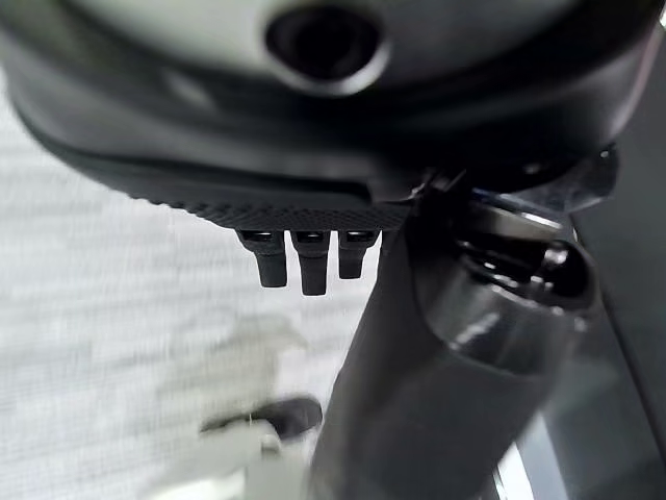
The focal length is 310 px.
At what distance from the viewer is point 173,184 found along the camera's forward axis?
0.060m

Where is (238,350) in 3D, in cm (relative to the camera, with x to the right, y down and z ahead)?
(-20.0, 16.2, 57.9)

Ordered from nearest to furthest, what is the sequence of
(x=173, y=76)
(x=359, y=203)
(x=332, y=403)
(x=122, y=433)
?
(x=173, y=76), (x=359, y=203), (x=332, y=403), (x=122, y=433)

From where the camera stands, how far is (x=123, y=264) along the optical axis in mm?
566

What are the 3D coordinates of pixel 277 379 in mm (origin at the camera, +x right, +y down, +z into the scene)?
(-131, 219, 588)

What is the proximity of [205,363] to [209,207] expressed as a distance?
57.2cm

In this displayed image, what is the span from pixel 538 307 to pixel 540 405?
0.022 meters

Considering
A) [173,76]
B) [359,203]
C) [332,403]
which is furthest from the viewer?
[332,403]

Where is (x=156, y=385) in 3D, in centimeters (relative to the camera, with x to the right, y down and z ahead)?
(-32.5, 21.0, 53.8)

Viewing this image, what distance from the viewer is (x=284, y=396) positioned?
22.95 inches

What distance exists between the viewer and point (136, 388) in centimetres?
53.1

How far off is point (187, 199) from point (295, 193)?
0.023m

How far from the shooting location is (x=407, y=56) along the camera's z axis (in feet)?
0.145

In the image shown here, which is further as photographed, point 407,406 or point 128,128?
point 407,406

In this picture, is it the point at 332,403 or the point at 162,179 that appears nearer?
the point at 162,179

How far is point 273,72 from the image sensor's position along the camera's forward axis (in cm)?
4.6

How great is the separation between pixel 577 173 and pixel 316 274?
0.417 ft

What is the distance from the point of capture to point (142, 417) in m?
0.525

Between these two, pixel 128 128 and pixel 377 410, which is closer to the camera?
pixel 128 128

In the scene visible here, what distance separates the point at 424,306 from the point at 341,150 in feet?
0.111

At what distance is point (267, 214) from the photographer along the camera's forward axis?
0.248ft

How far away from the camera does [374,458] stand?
3.22 inches
